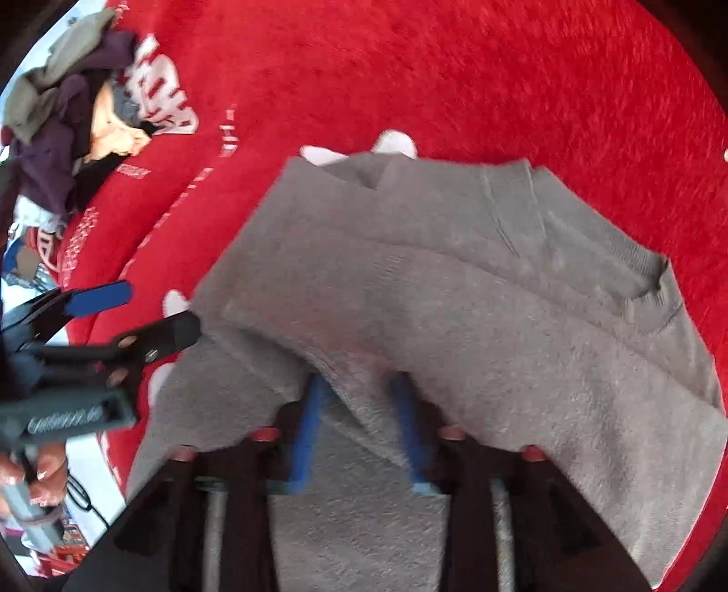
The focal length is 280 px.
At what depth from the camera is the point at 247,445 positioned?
0.07 metres

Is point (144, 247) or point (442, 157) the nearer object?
point (442, 157)

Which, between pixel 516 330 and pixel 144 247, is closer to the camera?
pixel 516 330

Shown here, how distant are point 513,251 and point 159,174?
0.52 meters

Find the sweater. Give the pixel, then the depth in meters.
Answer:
(455,296), 0.141 meters

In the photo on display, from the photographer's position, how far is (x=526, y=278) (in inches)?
5.96

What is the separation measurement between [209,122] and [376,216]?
381mm

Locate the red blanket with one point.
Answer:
(455, 68)

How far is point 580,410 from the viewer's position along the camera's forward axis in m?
0.10

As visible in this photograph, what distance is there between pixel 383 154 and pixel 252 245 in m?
0.13

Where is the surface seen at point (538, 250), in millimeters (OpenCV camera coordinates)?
(121, -37, 159)

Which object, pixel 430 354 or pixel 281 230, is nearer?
pixel 430 354

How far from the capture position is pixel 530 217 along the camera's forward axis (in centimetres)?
16.1

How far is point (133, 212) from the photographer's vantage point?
32.6 centimetres

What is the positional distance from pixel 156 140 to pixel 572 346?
2.484 feet

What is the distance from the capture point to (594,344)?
11.8 cm

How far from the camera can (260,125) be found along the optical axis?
28.0 centimetres

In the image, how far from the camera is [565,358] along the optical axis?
0.391 ft

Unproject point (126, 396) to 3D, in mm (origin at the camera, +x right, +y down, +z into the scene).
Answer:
(-113, 44, 96)
